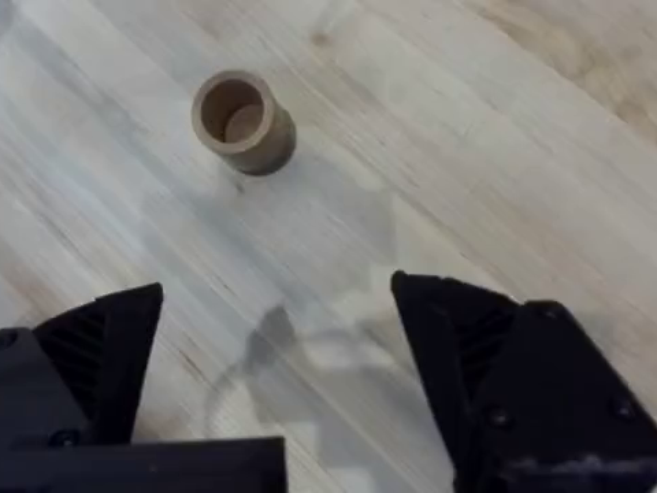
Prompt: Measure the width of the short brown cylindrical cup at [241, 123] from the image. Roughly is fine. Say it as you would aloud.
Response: Five centimetres.

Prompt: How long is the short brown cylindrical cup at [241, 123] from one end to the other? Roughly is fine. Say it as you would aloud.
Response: Eight centimetres.

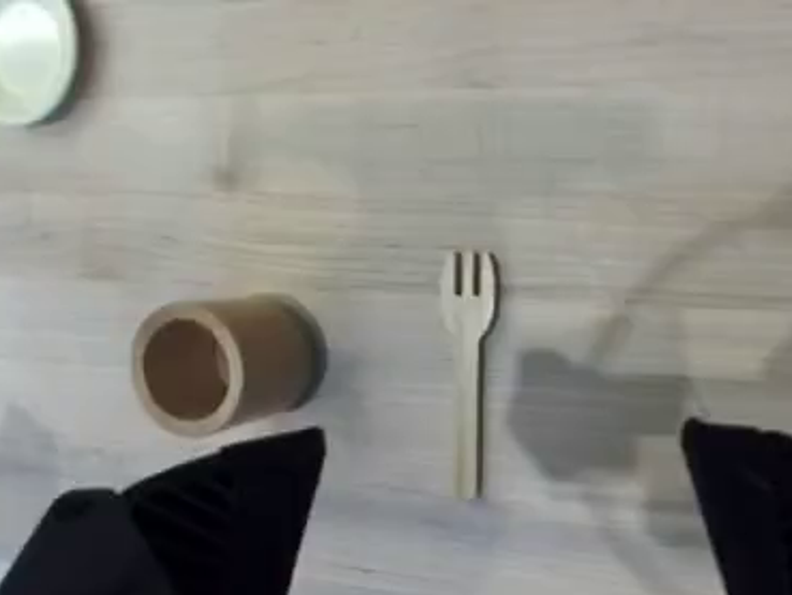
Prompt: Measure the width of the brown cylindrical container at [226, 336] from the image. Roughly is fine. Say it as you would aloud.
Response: Five centimetres.

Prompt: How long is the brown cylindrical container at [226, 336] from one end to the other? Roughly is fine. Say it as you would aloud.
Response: Eight centimetres.

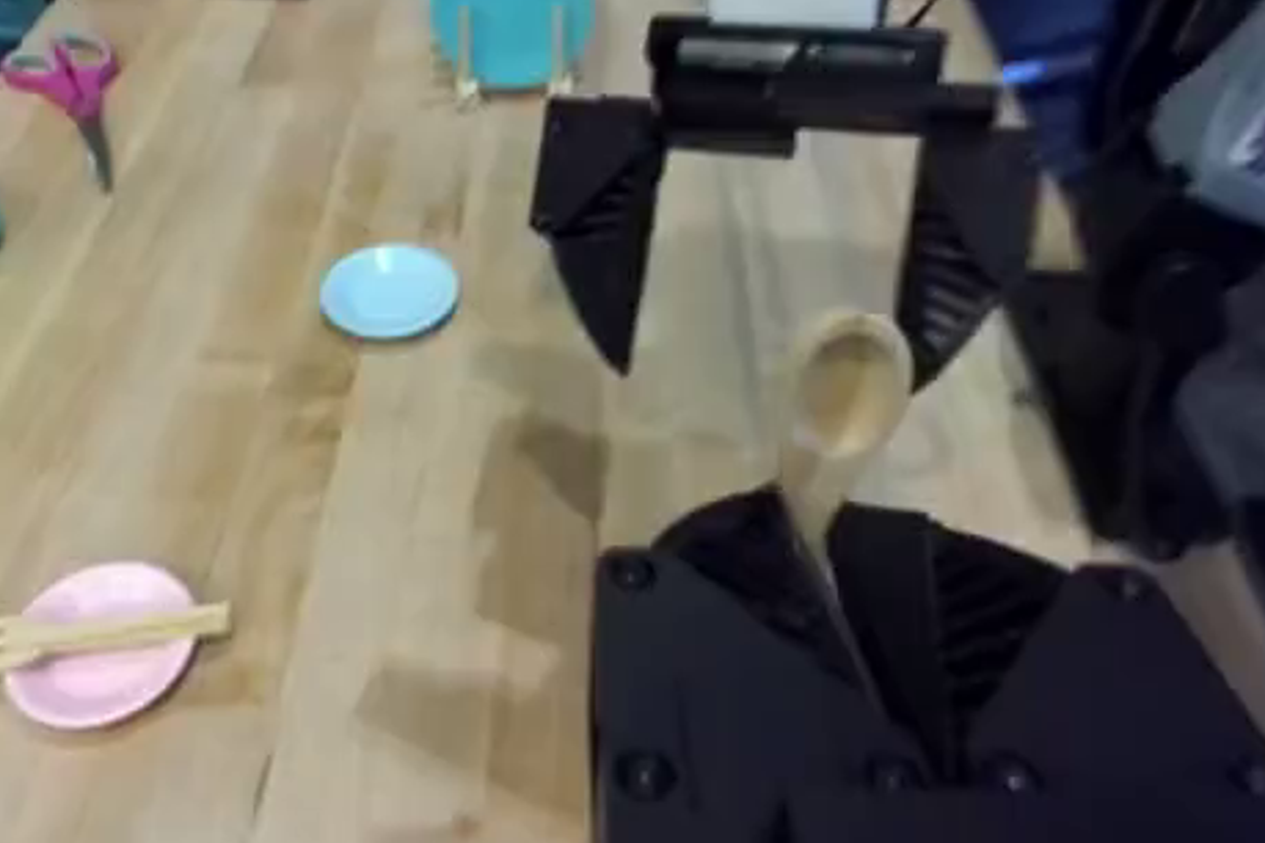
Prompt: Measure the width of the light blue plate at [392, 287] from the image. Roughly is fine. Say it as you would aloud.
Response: Eight centimetres.

